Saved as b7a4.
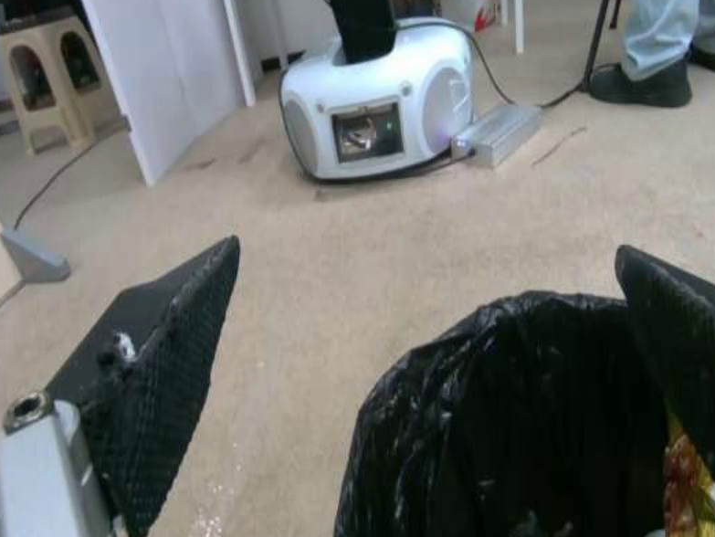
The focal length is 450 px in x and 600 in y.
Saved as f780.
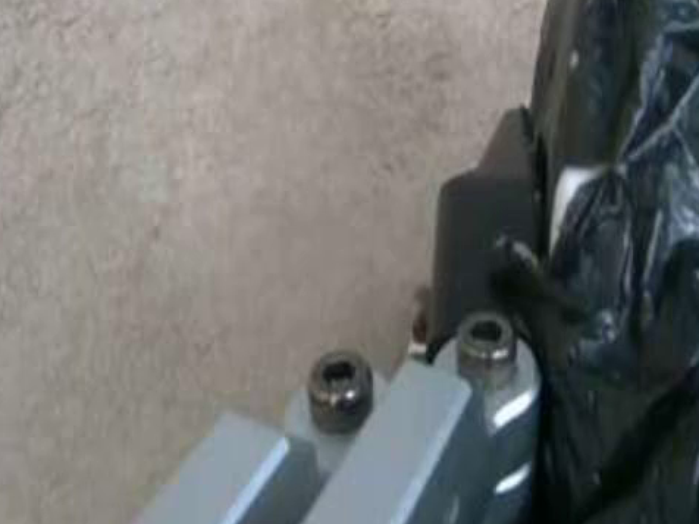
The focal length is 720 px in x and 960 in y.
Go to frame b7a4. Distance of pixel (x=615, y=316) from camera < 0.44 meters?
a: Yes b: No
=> a: Yes
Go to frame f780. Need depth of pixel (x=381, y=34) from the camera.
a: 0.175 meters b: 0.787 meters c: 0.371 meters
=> c: 0.371 meters
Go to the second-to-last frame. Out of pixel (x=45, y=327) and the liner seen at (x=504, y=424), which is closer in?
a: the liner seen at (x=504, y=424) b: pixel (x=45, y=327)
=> a: the liner seen at (x=504, y=424)
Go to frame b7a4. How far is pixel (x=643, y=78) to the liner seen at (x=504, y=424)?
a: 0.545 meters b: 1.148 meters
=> b: 1.148 meters
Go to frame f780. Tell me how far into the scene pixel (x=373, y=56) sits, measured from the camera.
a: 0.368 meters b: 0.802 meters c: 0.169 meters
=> a: 0.368 meters
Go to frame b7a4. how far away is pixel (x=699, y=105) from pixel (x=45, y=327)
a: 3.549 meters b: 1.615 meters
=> b: 1.615 meters
